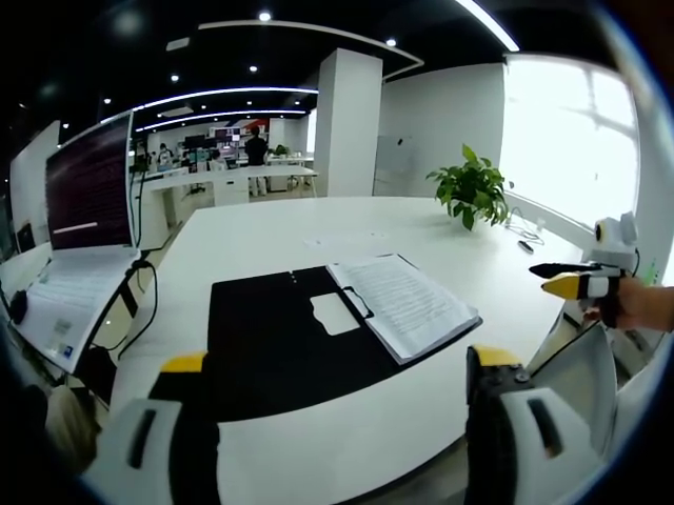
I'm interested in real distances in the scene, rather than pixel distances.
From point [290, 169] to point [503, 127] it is 272 cm.
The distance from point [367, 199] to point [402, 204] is 21 cm.
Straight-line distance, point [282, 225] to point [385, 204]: 63 cm.
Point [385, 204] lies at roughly 118 cm from the camera.
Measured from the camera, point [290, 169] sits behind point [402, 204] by 146 cm.
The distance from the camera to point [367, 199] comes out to 124 cm.
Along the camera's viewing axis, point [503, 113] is 162 cm out.
